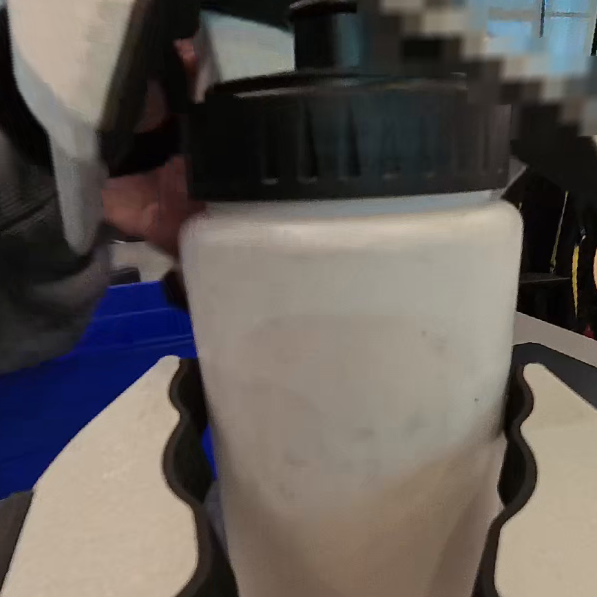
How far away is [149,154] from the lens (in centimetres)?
18.0

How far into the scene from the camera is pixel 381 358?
0.317 feet

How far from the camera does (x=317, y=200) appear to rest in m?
0.10

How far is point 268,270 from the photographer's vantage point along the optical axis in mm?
97

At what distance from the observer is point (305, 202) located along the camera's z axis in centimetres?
9.6
